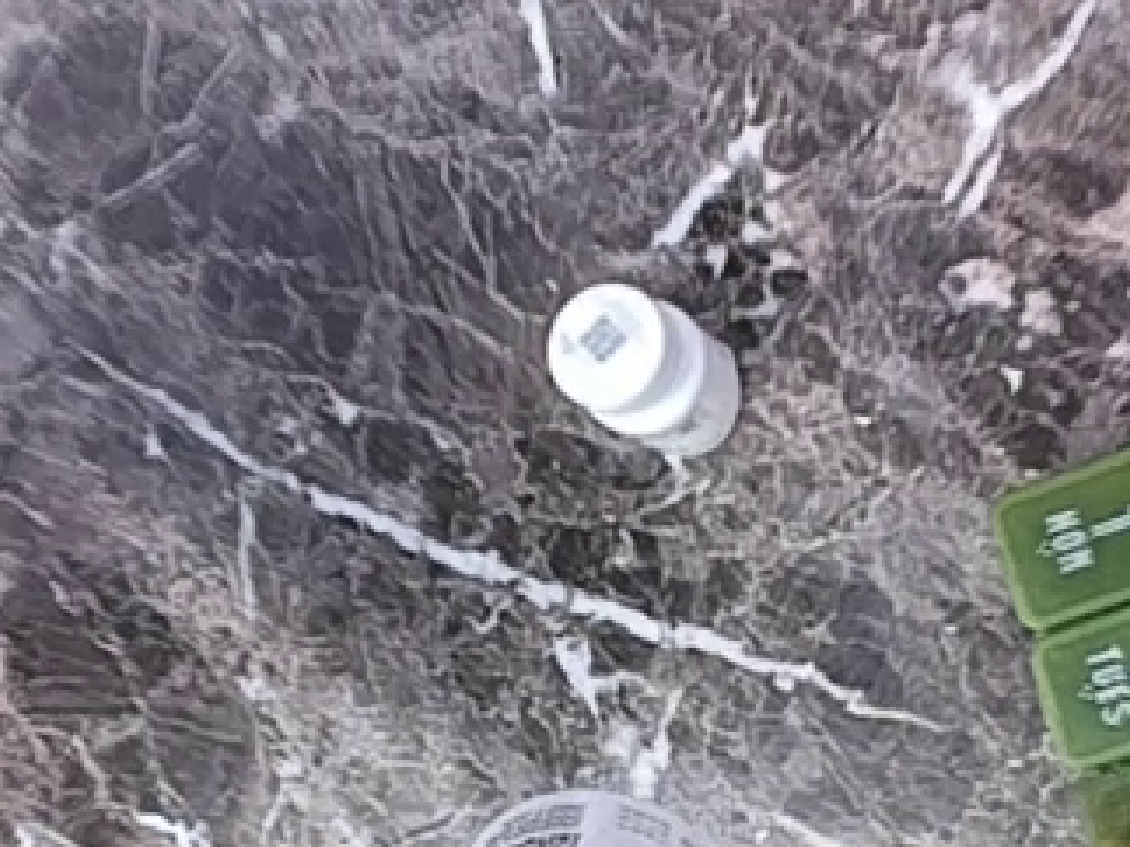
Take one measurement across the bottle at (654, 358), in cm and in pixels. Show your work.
True span ≈ 2.8 cm
Endpoints: (605, 425), (687, 315)
Apparent span = √((687 − 605)² + (425 − 315)²) = 137 px
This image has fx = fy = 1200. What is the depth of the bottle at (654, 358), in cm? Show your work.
Depth = focal length × true span / apparent span = 1200 × 2.8 / 137 = 24.5 cm
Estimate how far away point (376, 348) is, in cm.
32.1
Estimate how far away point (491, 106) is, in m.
0.312
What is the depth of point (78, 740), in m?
0.358
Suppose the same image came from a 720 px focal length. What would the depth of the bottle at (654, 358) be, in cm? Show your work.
Depth = focal length × true span / apparent span = 720 × 2.8 / 137 = 14.7 cm
